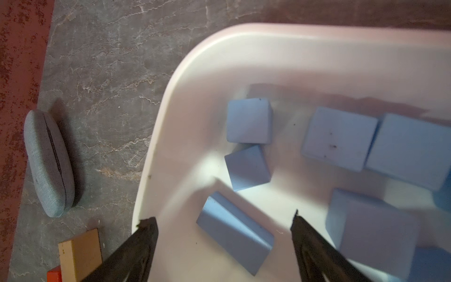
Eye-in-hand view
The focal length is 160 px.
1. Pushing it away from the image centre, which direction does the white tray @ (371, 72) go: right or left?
right
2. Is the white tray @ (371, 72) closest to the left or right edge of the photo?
right
